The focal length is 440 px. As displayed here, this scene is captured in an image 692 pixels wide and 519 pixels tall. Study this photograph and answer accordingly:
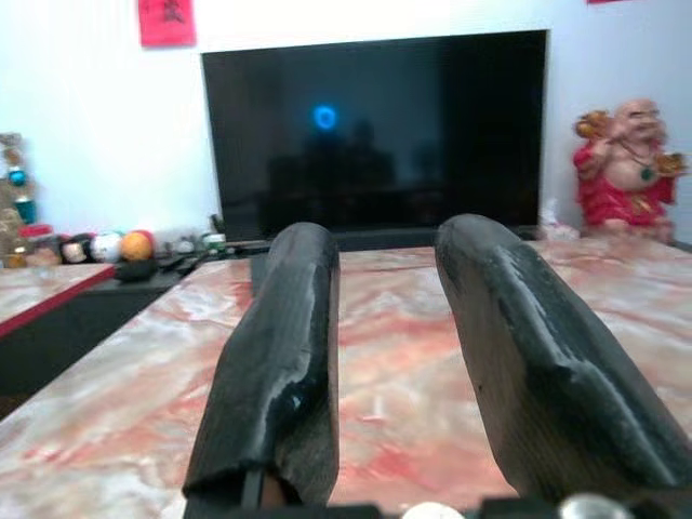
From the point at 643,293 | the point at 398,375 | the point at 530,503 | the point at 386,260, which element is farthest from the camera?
the point at 386,260

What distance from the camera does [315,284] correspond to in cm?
7.0

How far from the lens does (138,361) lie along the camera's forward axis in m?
0.487

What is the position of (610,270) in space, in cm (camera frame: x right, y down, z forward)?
(40.4, 2.6, 66.1)

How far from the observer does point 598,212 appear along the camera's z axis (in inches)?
54.40

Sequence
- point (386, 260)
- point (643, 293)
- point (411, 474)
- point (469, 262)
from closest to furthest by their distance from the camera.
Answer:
point (469, 262)
point (411, 474)
point (643, 293)
point (386, 260)

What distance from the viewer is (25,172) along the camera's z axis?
1592 mm

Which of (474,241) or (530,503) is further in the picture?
(474,241)

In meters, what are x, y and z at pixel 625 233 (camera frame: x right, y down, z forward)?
(0.863, -0.063, 1.334)

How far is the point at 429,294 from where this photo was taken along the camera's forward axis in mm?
616

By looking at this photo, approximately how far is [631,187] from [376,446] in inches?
54.09

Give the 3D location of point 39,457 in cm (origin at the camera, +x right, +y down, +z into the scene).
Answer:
(-23.7, 15.9, 33.9)

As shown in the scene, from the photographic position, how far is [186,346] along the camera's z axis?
20.25 inches

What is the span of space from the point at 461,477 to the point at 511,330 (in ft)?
0.870

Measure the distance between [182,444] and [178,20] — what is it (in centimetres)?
148.9

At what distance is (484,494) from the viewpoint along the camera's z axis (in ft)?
0.888

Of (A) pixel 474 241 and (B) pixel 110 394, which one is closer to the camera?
(A) pixel 474 241

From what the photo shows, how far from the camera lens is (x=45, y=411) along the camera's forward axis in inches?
15.81

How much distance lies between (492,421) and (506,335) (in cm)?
2.3

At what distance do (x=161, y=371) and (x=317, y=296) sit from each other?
1.482ft

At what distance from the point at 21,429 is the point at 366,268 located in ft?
1.713

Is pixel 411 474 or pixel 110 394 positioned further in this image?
pixel 110 394

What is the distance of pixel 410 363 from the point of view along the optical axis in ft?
1.421
